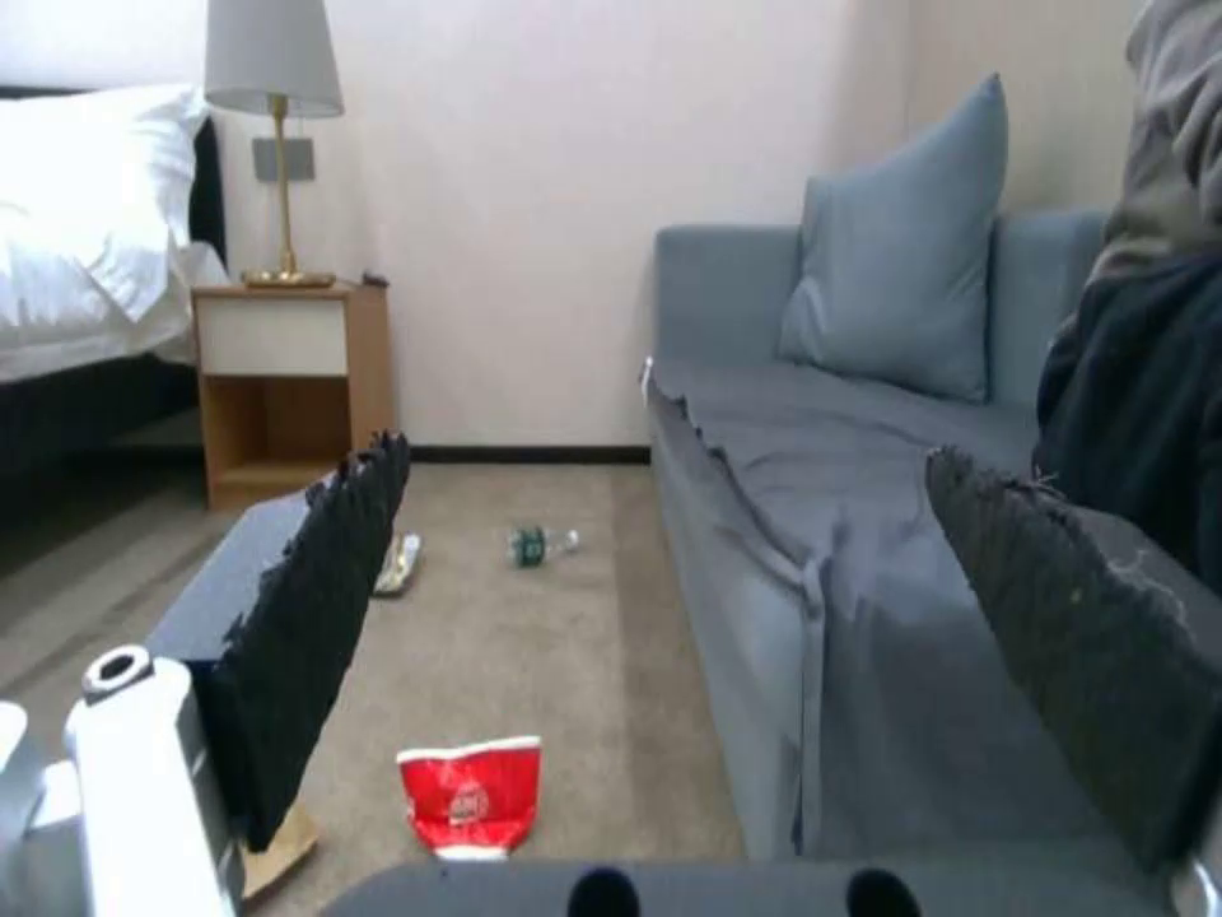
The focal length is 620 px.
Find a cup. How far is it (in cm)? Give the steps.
Pixel: (471, 795)
Edges: (407, 810), (539, 794)
Size in the image = √((539 − 407)² + (810 − 794)²) = 133 px
Actual size ≈ 15.3 cm
Depth = focal length × actual size / size in the image = 620 × 15.3 / 133 = 71.3 cm
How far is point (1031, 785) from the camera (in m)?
0.532
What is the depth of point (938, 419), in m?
1.094
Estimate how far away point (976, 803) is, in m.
0.533
